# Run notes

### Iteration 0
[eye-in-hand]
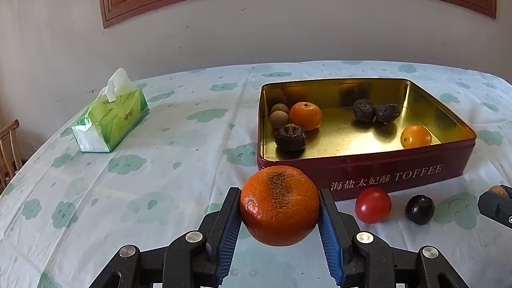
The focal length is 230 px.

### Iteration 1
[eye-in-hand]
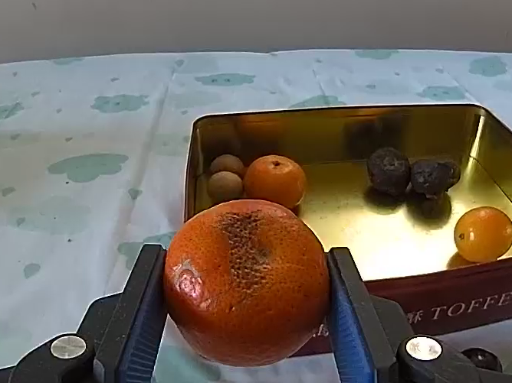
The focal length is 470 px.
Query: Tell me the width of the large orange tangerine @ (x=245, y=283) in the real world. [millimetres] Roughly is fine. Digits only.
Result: 39
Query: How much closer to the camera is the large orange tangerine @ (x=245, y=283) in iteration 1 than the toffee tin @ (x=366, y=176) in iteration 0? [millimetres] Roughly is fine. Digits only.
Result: 85
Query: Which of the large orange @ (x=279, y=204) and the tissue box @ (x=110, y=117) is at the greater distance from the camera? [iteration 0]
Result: tissue box
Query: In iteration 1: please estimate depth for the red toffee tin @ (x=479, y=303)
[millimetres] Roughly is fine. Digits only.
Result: 215
